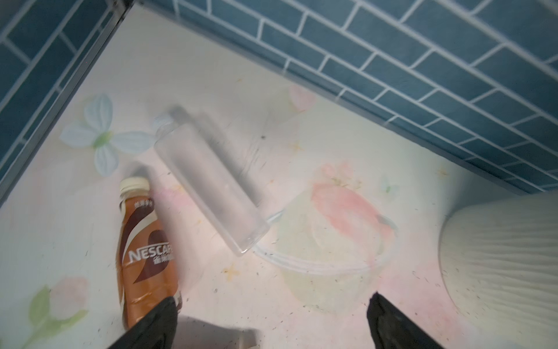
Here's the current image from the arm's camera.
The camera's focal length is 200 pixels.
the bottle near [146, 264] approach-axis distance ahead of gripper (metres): 0.095
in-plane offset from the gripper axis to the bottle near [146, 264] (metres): left by 0.140; down by 0.081
